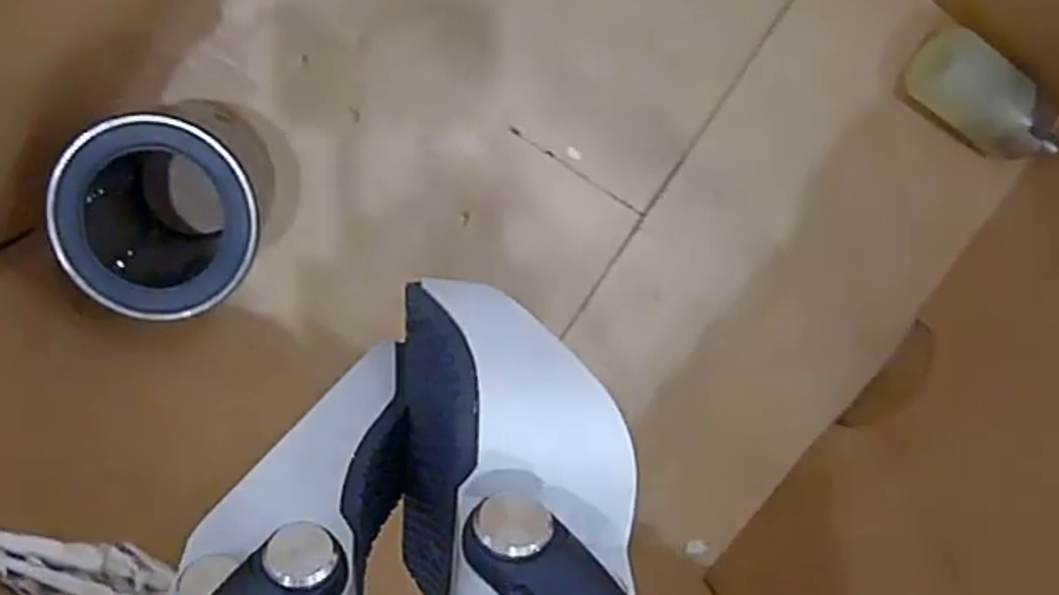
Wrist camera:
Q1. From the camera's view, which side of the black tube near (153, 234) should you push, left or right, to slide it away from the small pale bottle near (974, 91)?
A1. right

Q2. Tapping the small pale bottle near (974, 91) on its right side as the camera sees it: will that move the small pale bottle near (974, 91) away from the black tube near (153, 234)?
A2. no

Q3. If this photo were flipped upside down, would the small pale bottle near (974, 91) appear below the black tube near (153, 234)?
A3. yes

